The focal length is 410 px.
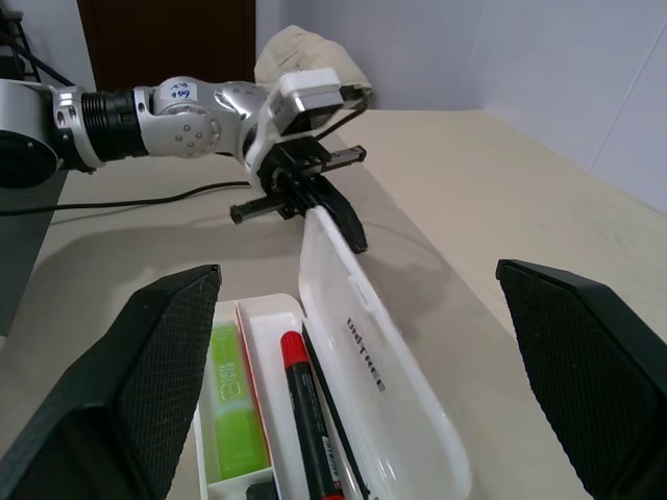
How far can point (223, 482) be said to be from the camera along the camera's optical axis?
0.725ft

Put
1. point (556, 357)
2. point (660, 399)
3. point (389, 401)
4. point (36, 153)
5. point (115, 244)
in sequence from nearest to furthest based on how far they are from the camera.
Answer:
point (660, 399) < point (556, 357) < point (389, 401) < point (36, 153) < point (115, 244)

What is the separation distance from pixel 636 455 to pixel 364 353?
19.6 centimetres

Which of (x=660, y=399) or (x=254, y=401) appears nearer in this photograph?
(x=660, y=399)

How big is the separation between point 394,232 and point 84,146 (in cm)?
31.6

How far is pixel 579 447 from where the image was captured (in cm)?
7.1

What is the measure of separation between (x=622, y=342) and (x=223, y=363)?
0.253 metres

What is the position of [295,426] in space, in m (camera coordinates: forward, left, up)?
(0.262, 0.020, -0.114)

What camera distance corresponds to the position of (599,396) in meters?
0.066

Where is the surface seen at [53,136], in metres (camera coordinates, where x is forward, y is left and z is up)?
(0.314, 0.210, 0.085)

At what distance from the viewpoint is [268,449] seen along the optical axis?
235 millimetres

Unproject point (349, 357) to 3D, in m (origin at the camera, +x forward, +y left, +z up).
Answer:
(0.270, -0.015, -0.072)

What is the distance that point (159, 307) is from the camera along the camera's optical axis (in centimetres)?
7.2

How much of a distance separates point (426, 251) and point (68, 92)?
36.3 centimetres

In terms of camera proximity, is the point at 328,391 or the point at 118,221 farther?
the point at 118,221

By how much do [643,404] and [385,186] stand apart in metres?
0.524

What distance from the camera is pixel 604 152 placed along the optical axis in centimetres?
71.5

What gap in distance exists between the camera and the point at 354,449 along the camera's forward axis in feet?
0.815

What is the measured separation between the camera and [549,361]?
8.0 centimetres

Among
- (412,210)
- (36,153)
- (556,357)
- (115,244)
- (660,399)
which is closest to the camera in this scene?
(660,399)

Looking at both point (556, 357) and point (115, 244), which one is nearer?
point (556, 357)

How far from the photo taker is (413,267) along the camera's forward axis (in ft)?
1.406

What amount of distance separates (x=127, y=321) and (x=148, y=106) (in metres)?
0.309
